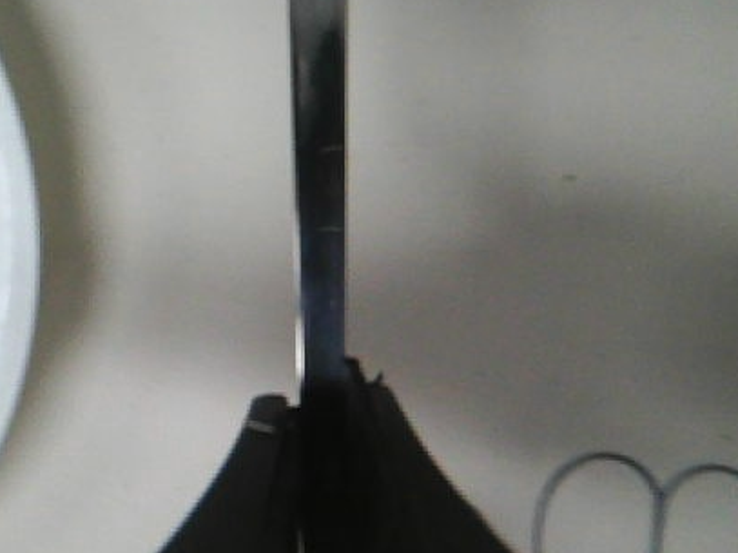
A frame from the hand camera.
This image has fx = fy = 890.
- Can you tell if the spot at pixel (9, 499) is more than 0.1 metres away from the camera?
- yes
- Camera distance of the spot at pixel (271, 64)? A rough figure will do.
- ~18 centimetres
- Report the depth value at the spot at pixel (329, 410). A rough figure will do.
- ~11 centimetres
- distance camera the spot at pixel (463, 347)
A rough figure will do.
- ~19 centimetres
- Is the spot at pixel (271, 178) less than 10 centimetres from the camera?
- no
